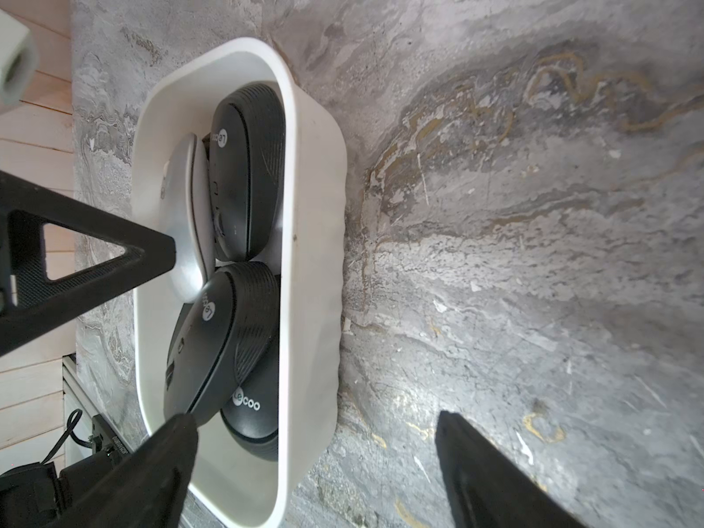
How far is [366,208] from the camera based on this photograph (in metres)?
0.179

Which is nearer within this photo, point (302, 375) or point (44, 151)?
point (302, 375)

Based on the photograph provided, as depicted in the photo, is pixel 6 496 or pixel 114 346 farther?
pixel 114 346

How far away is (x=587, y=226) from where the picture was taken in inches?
5.15

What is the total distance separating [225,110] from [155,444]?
0.488 ft

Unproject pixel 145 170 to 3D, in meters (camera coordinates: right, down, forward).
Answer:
(-0.145, -0.062, 0.191)

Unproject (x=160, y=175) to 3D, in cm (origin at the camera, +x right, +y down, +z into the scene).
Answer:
(-13.8, -5.9, 19.7)

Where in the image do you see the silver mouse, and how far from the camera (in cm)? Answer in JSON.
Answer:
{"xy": [186, 219], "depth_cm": 16.4}

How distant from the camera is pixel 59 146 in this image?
49.0cm

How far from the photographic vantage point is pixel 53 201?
3.75 inches

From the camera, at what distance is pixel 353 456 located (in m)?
0.195

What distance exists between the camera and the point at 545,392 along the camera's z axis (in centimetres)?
14.1

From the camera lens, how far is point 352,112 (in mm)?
180

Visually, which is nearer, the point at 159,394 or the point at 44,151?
the point at 159,394

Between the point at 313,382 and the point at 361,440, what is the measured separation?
6.5 cm

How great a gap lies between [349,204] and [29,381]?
2.435 ft

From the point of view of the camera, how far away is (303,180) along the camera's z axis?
12.9 cm

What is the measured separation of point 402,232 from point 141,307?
0.195 meters
